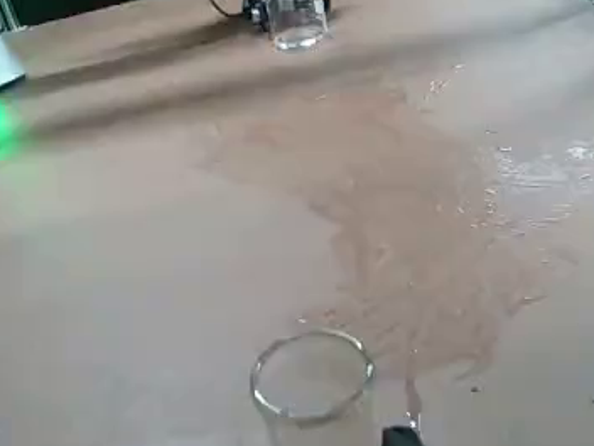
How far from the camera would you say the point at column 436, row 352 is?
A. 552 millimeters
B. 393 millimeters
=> B
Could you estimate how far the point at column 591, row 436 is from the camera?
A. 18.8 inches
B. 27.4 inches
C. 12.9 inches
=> C
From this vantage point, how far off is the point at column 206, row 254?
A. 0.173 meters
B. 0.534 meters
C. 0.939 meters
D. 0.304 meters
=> B
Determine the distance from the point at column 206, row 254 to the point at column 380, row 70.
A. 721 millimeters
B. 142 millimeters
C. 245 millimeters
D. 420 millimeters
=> D
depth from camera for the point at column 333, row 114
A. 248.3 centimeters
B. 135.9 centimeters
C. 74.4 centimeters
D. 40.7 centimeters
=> C
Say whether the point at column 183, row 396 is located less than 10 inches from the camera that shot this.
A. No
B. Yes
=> A
